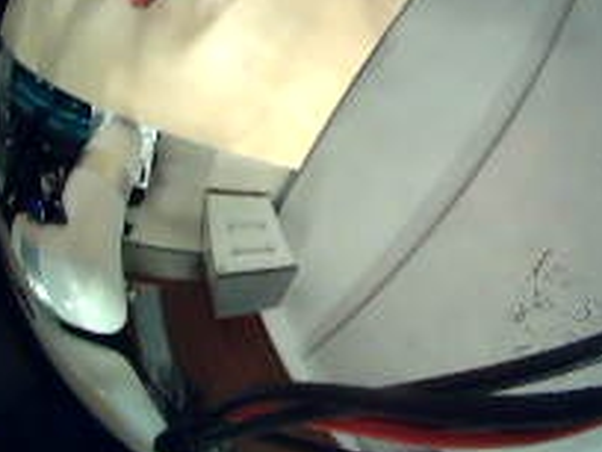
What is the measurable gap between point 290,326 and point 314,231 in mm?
703

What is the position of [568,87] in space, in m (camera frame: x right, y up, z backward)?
(0.724, 0.309, -0.219)

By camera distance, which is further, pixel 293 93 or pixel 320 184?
pixel 320 184

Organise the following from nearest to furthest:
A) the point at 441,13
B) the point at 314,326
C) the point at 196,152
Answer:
the point at 441,13 → the point at 196,152 → the point at 314,326

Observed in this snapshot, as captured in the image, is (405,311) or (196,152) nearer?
(405,311)

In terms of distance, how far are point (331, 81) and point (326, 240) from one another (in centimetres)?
89.1

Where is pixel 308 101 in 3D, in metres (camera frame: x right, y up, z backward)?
(0.002, 0.215, -0.359)

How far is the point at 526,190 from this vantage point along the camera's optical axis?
40.6 centimetres

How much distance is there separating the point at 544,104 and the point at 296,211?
1.302 meters

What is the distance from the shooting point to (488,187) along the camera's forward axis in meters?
0.500

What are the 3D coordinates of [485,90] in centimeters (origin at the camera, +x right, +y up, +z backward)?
(58.2, 40.1, -44.3)

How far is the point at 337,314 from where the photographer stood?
1.130m

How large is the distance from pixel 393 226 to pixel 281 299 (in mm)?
977

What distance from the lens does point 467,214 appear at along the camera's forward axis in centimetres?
56.9

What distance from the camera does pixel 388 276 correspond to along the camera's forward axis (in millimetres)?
868

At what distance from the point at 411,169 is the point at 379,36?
549 millimetres

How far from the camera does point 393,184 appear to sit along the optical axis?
80.4cm

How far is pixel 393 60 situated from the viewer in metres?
0.733

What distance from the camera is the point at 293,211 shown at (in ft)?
4.609

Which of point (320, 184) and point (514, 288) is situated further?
point (320, 184)

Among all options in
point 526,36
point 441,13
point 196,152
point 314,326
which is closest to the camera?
point 526,36

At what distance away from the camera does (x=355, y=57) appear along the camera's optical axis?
0.308m

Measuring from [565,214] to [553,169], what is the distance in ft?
0.434
